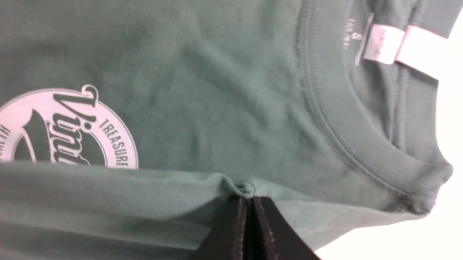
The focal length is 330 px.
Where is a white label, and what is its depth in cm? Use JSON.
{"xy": [386, 35], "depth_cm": 18.8}
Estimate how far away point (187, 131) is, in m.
0.183
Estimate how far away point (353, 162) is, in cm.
19.5
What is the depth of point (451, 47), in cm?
19.7
